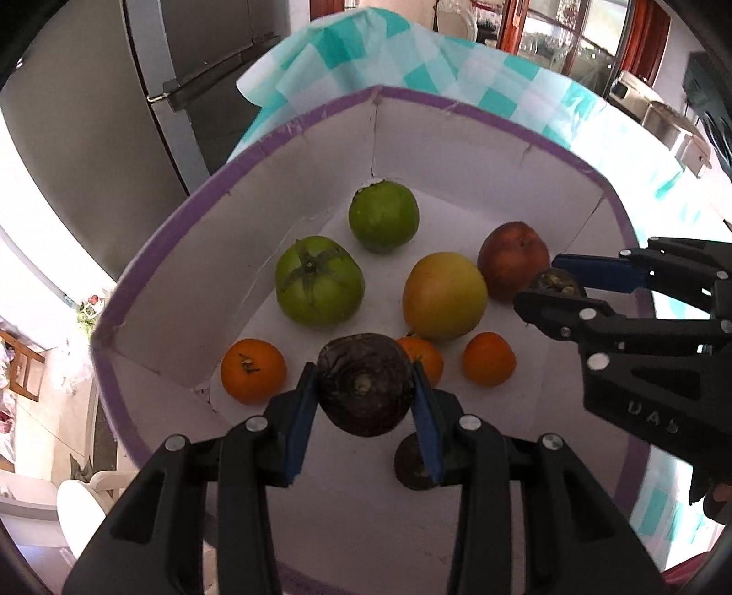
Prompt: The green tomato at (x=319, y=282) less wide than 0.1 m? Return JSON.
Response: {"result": true}

